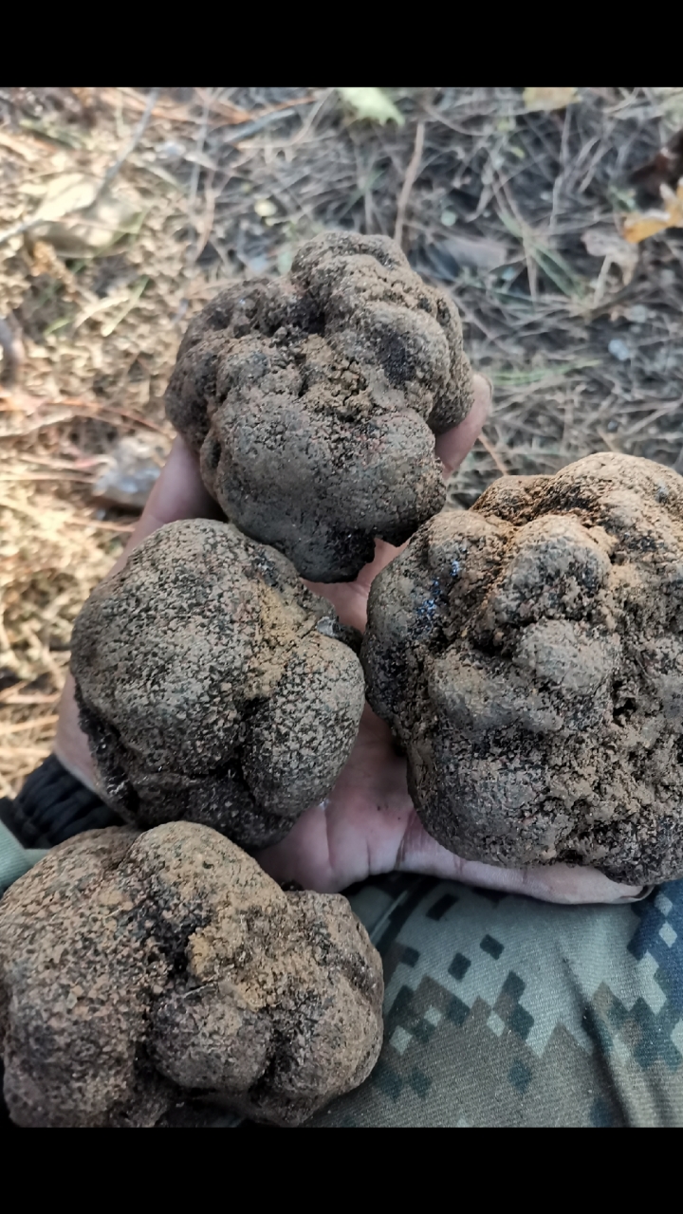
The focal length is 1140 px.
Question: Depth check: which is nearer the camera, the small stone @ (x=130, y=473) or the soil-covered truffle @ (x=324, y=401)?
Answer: The soil-covered truffle, by the look of it.

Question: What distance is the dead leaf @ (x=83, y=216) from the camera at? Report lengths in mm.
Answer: I'd estimate 468 mm.

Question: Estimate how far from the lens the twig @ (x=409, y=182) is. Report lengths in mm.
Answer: The camera is 485 mm from the twig @ (x=409, y=182).

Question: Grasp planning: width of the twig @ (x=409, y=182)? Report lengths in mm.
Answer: 5 mm, roughly.

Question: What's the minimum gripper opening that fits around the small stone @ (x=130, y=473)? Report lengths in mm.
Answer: Roughly 28 mm.

